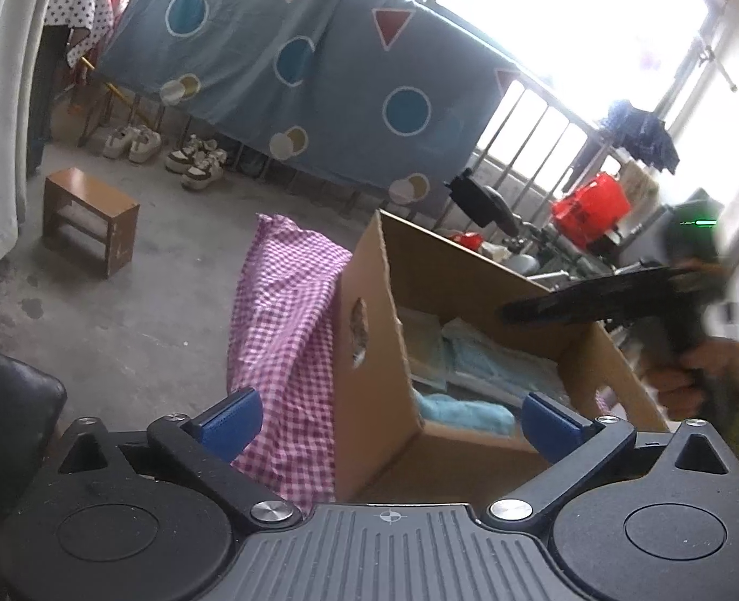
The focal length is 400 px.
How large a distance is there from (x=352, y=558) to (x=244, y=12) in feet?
5.652

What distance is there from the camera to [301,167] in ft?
5.400

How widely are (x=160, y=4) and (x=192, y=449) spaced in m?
1.804

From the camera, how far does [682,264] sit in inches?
8.88

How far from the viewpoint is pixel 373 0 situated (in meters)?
1.248

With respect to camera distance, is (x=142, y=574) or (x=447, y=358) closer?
(x=142, y=574)

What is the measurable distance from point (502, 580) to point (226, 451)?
0.090 m

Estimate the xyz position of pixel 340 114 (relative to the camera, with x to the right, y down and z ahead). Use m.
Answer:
(-0.123, -0.751, 1.515)

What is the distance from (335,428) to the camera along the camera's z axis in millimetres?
303

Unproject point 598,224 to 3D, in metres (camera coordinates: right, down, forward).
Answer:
(0.863, -0.290, 1.343)

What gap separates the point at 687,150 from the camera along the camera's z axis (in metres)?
1.546

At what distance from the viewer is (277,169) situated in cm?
167.7

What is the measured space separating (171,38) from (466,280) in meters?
1.580

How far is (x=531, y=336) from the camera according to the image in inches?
20.35

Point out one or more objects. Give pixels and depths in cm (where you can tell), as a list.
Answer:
- brown cardboard box (375, 375): 26.5 cm
- small wooden stool (89, 224): 85.8 cm
- patterned blue sheet (294, 79): 140.9 cm
- black chair (3, 418)
- red bag (591, 213): 133.0 cm
- pink checked cloth (283, 321): 36.6 cm

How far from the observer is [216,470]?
0.073 meters

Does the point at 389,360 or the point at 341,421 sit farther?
the point at 341,421

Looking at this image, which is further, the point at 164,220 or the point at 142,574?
the point at 164,220
